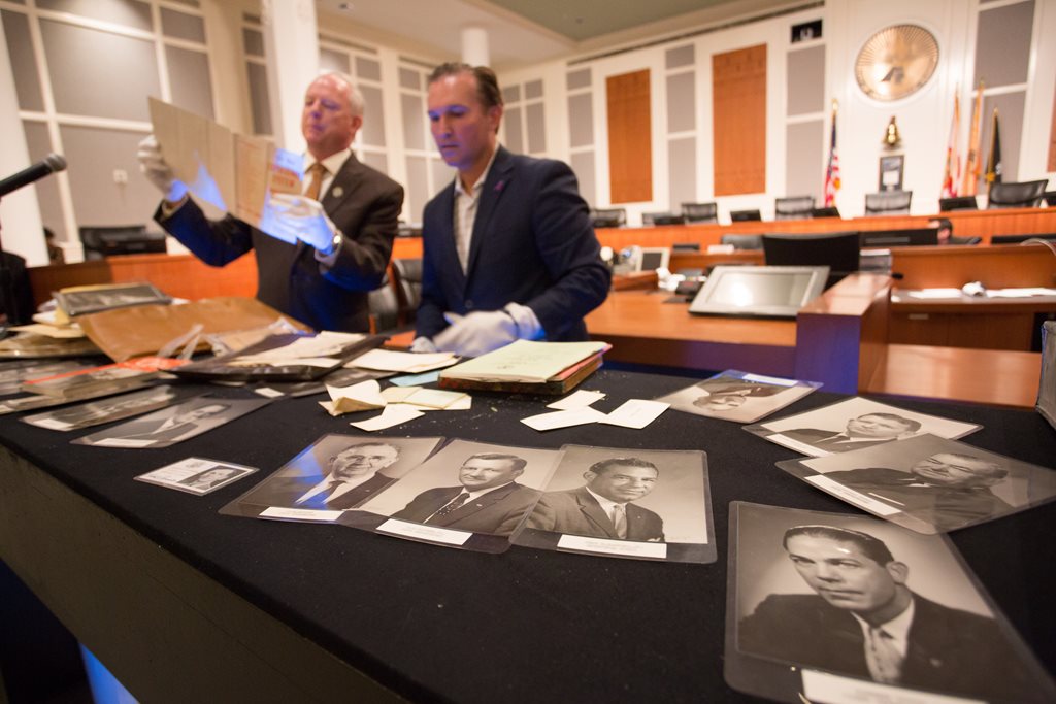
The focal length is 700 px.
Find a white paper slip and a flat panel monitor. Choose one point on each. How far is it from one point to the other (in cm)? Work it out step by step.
White paper slip: at (402, 361), depth ≈ 104.3 cm
Flat panel monitor: at (759, 291), depth ≈ 173.8 cm
Gap across the image ≈ 78.4 cm
Depth gap = 173.8 - 104.3 = 69.5 cm
Distance = √(gap across the image² + depth gap²) = √(78.4² + 69.5²) = 104.8 cm
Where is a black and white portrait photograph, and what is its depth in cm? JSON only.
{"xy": [854, 427], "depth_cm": 70.4}
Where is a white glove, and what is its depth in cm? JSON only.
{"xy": [476, 333], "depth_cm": 123.5}
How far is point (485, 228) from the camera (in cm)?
144.5
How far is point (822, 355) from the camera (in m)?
1.236
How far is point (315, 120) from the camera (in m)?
1.498
